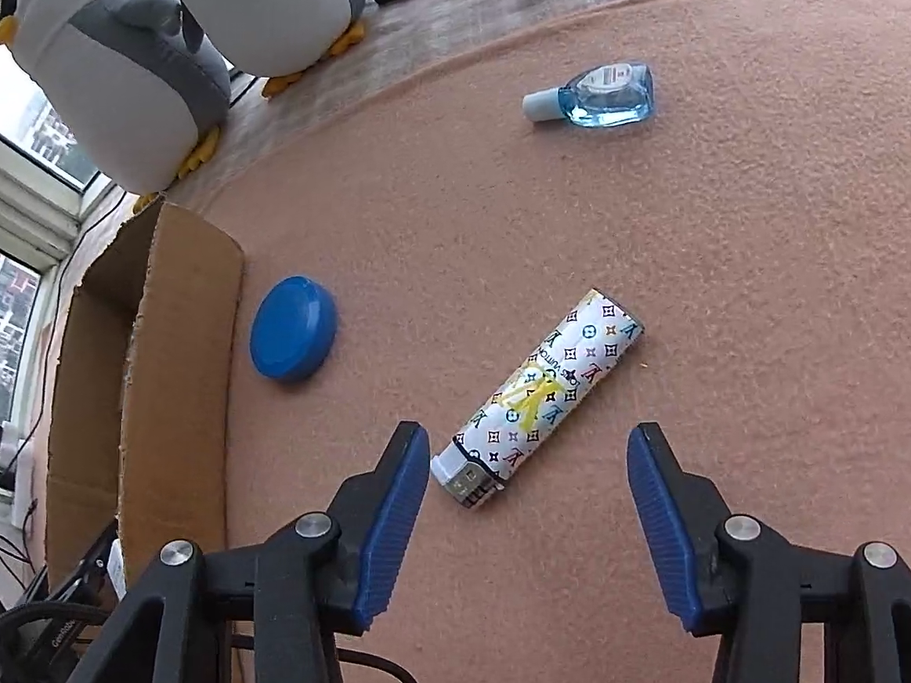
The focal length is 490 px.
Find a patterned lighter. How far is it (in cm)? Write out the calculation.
Position in the image: (544, 395)
Opposite edges: (449, 493), (621, 307)
Size in the image = √((621 − 449)² + (493 − 307)²) = 253 px
Real size ≈ 8.2 cm
Depth = focal length × real size ÷ size in the image = 490 × 8.2 ÷ 253 = 15.9 cm
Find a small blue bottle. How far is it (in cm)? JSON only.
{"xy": [603, 98], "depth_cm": 17.9}
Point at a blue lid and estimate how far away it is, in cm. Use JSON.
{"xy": [294, 329], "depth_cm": 19.7}
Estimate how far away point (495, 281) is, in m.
0.183
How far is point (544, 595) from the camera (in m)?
0.134
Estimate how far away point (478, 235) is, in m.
0.194
